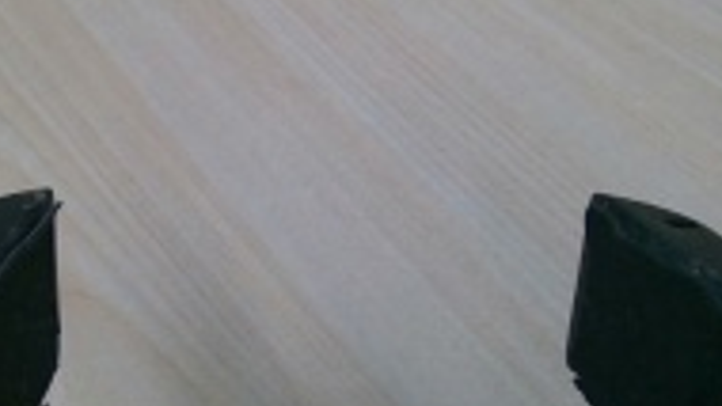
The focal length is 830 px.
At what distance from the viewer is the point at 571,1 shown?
190 mm

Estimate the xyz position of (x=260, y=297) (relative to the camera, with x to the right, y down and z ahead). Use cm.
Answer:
(-1.9, 1.8, 15.4)

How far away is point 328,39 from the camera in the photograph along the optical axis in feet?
0.613

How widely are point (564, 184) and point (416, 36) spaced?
0.047 metres

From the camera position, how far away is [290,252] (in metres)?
0.159

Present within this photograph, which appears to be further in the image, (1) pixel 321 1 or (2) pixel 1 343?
(1) pixel 321 1

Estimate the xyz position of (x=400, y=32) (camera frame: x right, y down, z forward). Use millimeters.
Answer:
(8, -38, 187)

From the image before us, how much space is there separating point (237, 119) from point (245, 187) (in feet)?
0.058

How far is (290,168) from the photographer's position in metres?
0.169

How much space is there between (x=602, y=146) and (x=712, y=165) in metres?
0.020

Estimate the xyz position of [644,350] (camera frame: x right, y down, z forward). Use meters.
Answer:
(0.029, 0.015, 0.091)

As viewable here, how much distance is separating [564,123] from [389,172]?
0.037 meters

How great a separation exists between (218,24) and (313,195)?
0.172 ft

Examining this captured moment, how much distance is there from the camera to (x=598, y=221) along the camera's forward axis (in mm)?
99

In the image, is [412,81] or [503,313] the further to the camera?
[412,81]

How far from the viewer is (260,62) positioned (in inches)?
7.23

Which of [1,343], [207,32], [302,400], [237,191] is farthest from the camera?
[207,32]

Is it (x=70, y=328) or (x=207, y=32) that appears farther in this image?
(x=207, y=32)

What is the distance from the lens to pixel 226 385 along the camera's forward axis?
0.146 meters

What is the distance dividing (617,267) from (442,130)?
0.266 ft

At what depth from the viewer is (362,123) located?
17.5 cm

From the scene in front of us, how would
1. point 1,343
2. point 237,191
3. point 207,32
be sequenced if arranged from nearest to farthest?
point 1,343 → point 237,191 → point 207,32

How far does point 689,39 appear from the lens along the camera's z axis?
184 mm
